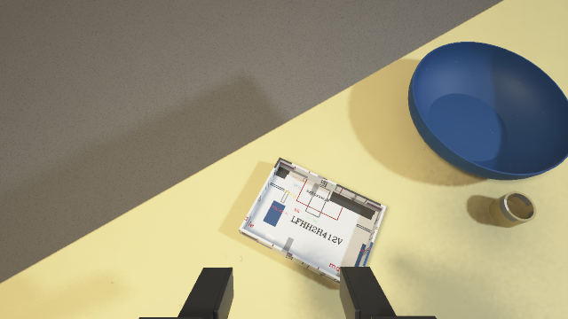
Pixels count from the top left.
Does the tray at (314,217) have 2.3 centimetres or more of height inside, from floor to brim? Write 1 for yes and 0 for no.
0
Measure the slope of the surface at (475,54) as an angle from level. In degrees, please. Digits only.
74
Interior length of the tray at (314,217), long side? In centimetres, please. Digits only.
10.8
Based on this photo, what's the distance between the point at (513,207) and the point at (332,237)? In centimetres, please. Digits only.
18.8
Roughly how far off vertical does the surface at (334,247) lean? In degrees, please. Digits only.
90
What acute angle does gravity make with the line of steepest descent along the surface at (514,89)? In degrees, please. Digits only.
44
